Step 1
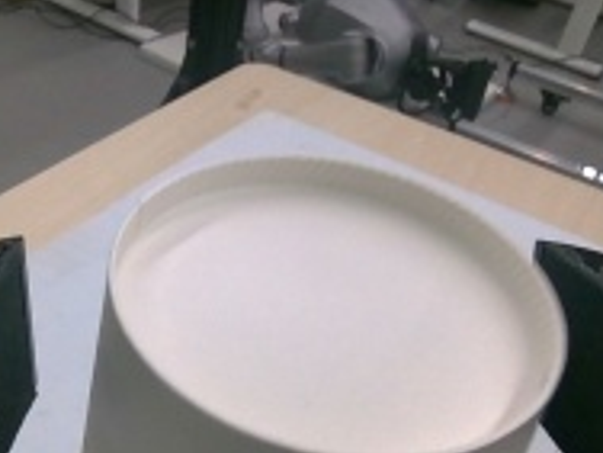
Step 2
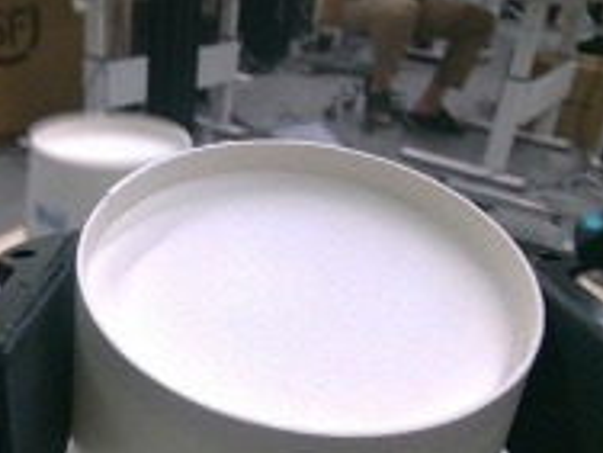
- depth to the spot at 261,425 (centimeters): 6
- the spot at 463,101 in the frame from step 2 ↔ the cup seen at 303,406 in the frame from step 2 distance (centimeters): 365
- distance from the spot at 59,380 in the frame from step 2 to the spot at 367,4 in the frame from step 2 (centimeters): 309
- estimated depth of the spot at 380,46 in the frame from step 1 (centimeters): 184
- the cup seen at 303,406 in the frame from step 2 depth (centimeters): 7
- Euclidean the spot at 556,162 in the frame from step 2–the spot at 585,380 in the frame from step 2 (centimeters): 313
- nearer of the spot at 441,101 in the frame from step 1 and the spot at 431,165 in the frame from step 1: spot at 431,165 in the frame from step 1
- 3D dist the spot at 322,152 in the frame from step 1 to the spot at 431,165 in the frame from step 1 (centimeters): 9
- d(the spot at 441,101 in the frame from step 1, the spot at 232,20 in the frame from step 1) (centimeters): 78
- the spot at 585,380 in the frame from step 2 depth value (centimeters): 8
